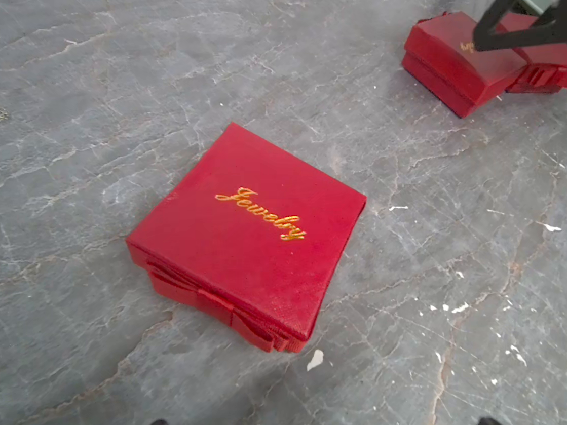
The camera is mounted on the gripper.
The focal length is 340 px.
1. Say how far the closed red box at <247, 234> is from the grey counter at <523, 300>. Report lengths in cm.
18.7 cm
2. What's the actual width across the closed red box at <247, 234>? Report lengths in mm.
My estimate is 82 mm.
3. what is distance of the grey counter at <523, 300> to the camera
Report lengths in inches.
Approximately 8.9 in.
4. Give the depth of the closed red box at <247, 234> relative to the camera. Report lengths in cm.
15.6 cm or so.
